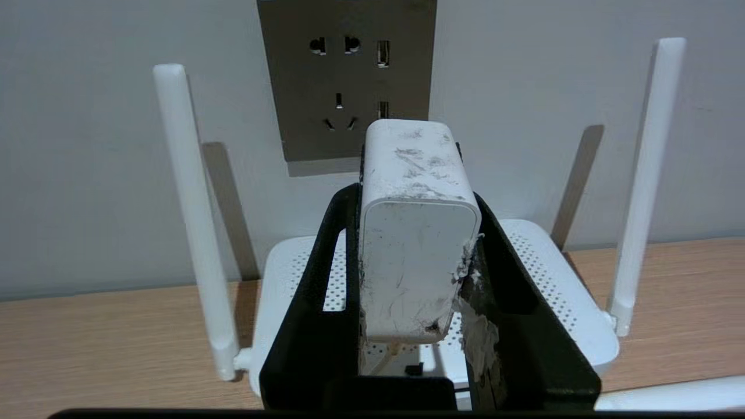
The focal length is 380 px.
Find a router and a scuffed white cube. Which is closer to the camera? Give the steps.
Router: at (559, 273), depth ≈ 25.1 cm
Scuffed white cube: at (416, 233), depth ≈ 9.2 cm
Comparison: 9.2 < 25.1
Answer: scuffed white cube
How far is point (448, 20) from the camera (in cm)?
20.2
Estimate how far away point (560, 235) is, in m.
0.307
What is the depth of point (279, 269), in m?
0.266
